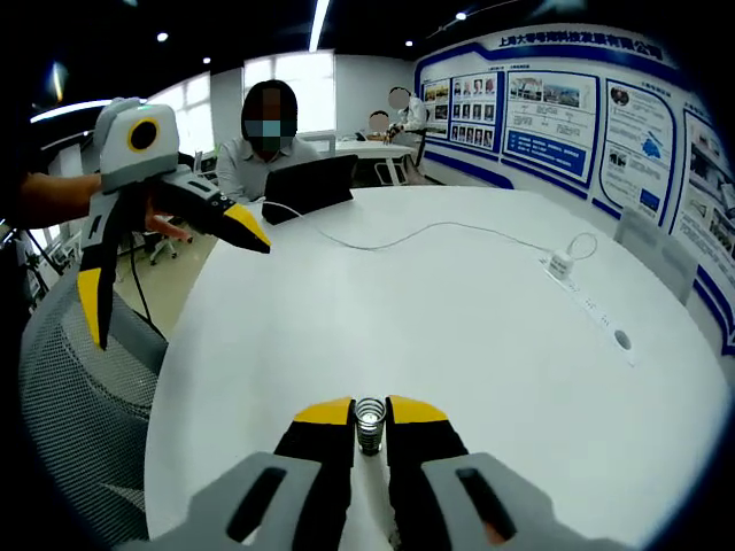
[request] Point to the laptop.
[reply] (304, 183)
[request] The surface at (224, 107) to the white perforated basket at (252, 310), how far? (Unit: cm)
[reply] White perforated basket not found.
